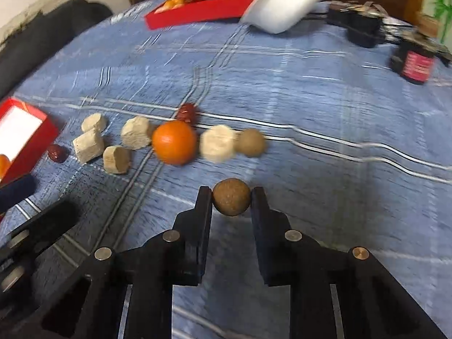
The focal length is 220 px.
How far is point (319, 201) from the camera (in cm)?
13.7
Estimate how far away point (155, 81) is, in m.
0.254
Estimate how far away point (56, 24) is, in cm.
83.6
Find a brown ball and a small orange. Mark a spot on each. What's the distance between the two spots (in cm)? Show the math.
Brown ball: at (231, 195), depth ~ 11.1 cm
Small orange: at (175, 137), depth ~ 15.6 cm
Gap across the image ~ 5.0 cm
Depth gap = 15.6 - 11.1 = 4.5 cm
Distance = sqrt(gap across the image**2 + depth gap**2) = sqrt(5.0**2 + 4.5**2) = 6.7 cm
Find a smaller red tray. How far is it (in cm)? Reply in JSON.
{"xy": [219, 7], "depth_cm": 32.6}
